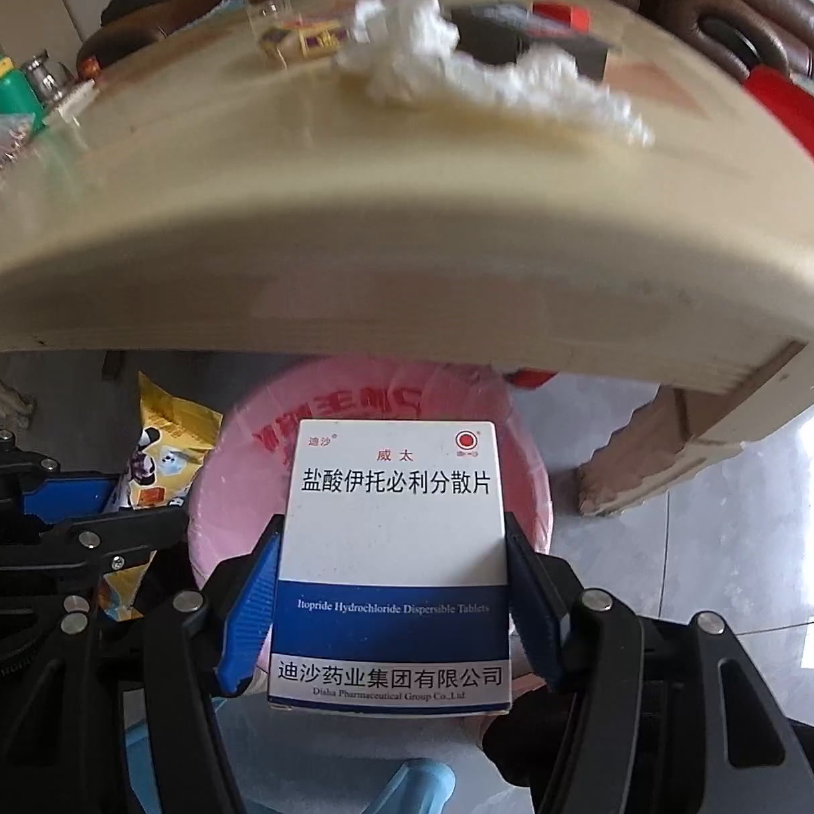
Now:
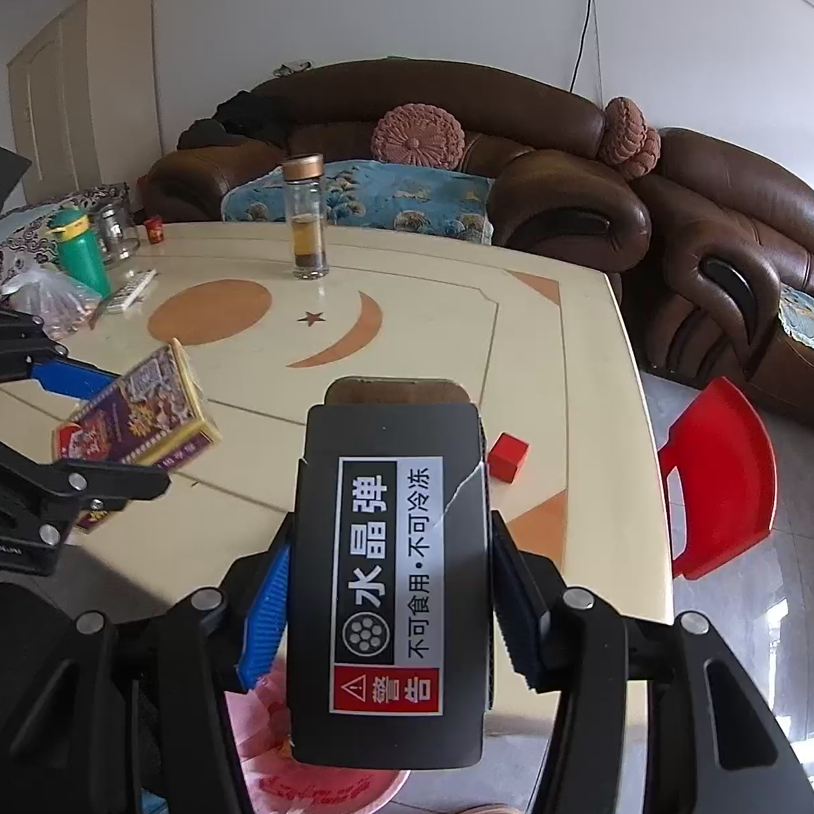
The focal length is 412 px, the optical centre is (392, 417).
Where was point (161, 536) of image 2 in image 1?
[80, 192]
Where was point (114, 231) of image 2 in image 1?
[47, 82]
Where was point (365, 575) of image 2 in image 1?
moved
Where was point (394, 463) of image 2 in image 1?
moved
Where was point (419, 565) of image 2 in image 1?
moved
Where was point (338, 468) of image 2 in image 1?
moved
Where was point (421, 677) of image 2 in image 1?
moved
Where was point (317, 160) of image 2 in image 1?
out of view
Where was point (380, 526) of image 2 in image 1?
moved
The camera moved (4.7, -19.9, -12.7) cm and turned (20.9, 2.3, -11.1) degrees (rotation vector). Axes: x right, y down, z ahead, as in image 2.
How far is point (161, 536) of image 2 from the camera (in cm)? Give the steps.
Match in image 1: (80, 192)
Lens distortion: too large to triangulate
Depth by eye ~ 31.2 cm
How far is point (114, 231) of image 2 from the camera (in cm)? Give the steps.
Match in image 1: (47, 82)
Lens distortion: too large to triangulate
Depth by eye ~ 69.4 cm
